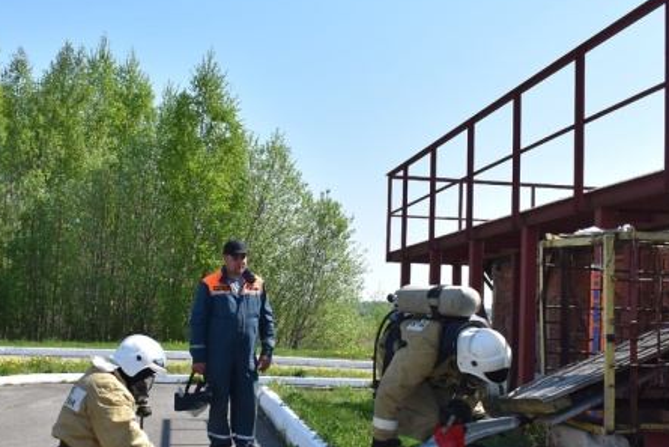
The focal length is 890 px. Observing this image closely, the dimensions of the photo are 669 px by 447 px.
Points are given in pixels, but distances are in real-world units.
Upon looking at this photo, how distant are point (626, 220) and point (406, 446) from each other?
14.9ft

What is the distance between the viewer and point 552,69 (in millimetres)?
8986

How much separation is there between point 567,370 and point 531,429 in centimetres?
81

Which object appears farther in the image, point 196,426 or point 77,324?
point 77,324

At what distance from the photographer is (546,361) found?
9.63 m

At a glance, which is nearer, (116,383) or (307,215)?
(116,383)

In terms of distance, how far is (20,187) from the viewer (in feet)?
127

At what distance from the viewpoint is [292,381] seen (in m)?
16.6

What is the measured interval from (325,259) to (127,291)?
29.1 ft

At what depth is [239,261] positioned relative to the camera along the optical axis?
7895 millimetres

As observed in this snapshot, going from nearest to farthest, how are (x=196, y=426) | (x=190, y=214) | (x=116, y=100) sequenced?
1. (x=196, y=426)
2. (x=190, y=214)
3. (x=116, y=100)

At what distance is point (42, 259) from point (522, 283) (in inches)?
1247

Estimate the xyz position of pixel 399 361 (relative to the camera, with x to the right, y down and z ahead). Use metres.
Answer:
(0.45, 0.96, 6.16)

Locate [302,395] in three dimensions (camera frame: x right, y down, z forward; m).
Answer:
(-0.48, 2.63, 13.50)

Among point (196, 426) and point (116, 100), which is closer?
point (196, 426)

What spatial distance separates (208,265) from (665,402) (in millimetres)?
30003

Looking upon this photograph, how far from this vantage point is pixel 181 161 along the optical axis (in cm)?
3683

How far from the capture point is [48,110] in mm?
41610

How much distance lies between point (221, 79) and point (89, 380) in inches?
1277

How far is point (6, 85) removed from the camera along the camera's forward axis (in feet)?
148

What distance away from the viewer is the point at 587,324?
9656mm

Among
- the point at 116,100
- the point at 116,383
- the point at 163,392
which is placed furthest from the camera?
the point at 116,100

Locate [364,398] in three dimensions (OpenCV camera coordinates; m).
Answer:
(0.45, 2.61, 13.21)
